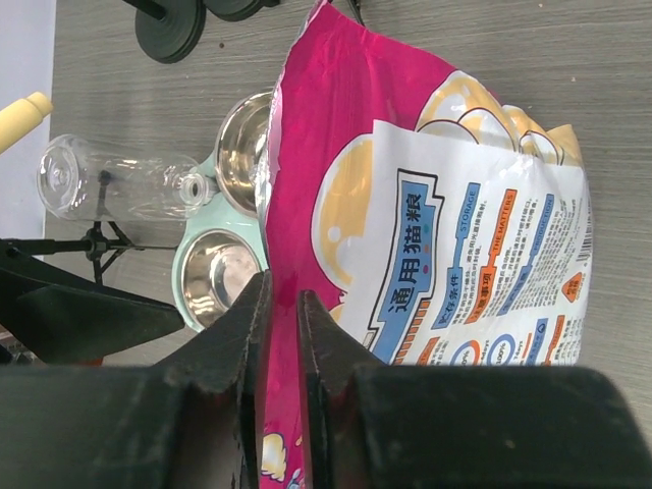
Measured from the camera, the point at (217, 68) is 53.0 cm away.
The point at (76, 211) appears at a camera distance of 33.2 cm.
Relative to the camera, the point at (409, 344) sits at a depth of 20.2 cm.
